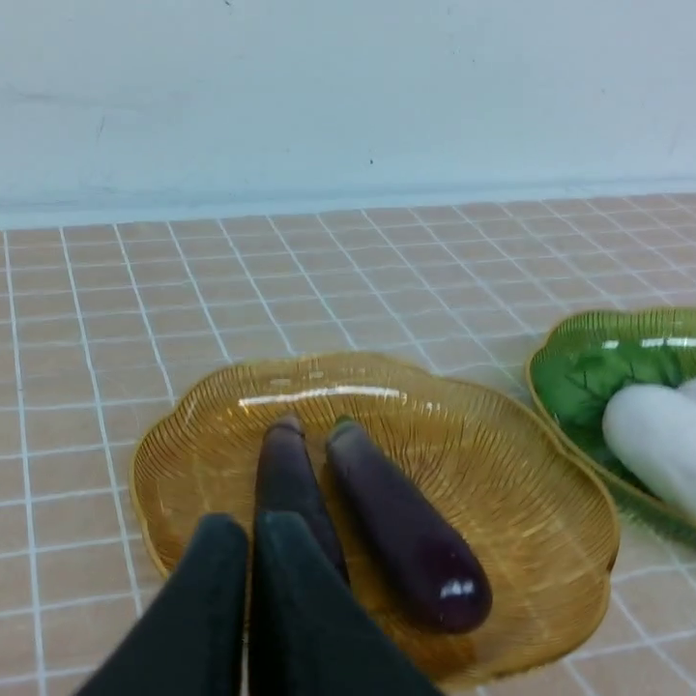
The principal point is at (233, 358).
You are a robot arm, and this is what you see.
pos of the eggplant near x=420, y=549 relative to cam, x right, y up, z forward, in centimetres (8.8, -9.0, 41.2)
